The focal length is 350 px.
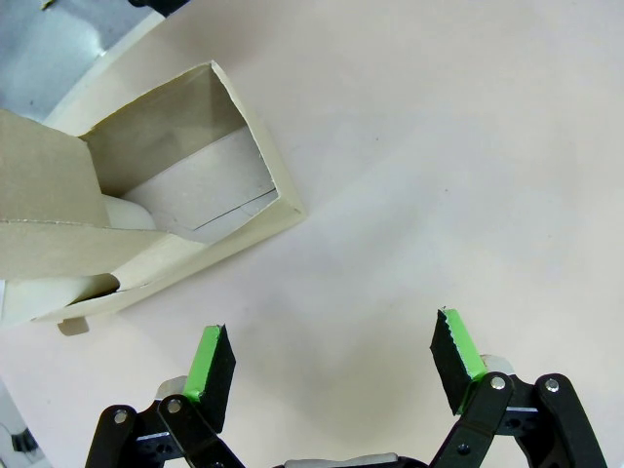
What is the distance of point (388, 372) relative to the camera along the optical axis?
0.22m

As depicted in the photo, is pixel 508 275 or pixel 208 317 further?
pixel 208 317

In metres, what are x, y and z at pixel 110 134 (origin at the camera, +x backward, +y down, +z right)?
(-0.177, -0.061, -0.117)

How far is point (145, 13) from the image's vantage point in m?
0.27

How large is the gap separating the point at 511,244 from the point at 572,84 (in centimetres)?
15.4

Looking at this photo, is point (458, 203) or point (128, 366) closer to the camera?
point (458, 203)

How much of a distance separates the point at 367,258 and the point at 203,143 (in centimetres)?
14.3

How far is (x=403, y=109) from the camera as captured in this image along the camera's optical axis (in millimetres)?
234

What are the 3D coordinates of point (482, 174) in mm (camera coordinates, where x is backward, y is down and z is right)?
(-223, -45, 118)

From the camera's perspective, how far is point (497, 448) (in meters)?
0.21

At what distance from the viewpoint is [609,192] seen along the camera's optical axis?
0.21m

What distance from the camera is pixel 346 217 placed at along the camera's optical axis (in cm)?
23.4

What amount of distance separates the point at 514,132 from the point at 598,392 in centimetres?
22.1

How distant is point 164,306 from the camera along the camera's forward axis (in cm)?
24.8

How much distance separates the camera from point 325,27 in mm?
245

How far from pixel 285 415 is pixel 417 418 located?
0.308 ft

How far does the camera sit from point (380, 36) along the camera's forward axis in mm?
239

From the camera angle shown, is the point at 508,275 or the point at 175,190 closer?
the point at 508,275

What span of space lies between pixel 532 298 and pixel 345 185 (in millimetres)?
156

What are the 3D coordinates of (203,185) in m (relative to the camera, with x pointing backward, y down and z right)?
(-0.249, -0.039, -0.079)

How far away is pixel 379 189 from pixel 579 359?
20.5cm
